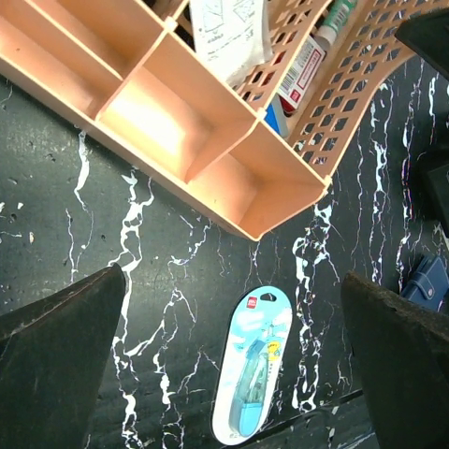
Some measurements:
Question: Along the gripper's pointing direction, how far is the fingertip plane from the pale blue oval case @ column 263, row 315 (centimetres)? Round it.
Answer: I'd say 10cm.

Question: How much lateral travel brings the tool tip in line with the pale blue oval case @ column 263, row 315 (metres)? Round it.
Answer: It's 0.03m to the right.

